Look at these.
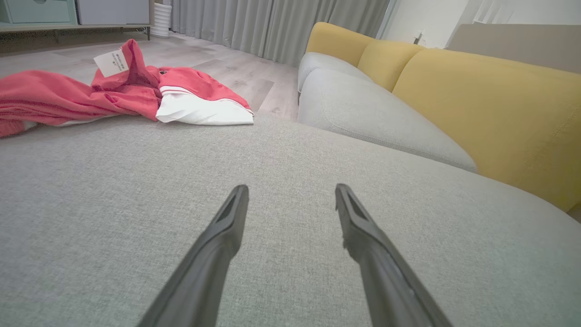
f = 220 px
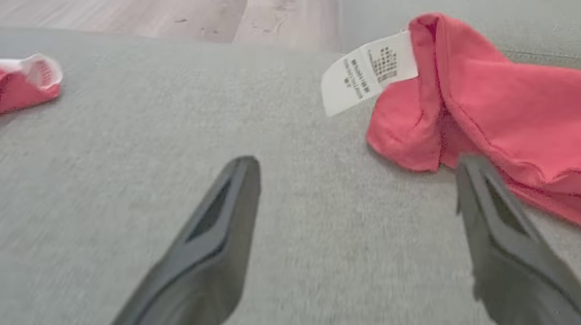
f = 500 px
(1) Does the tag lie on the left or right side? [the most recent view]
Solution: right
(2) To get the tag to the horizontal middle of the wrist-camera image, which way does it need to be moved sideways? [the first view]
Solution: right
